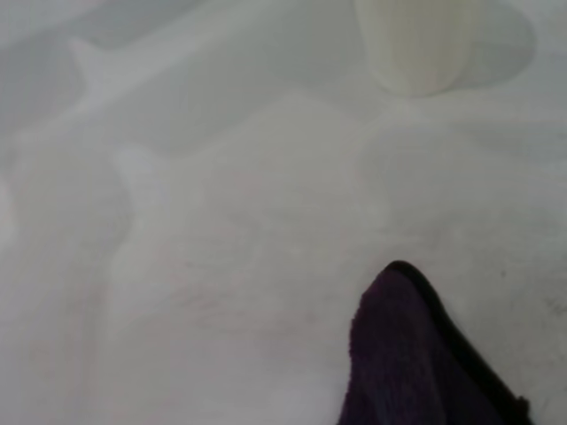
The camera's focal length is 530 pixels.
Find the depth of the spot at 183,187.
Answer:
The spot at 183,187 sits about 0.268 meters away.
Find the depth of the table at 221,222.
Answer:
The table at 221,222 sits about 0.253 meters away.
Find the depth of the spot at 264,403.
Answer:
The spot at 264,403 sits about 0.204 meters away.
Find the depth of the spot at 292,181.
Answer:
The spot at 292,181 sits about 0.259 meters away.
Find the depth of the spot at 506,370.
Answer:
The spot at 506,370 sits about 0.197 meters away.
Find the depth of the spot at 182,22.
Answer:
The spot at 182,22 sits about 0.336 meters away.
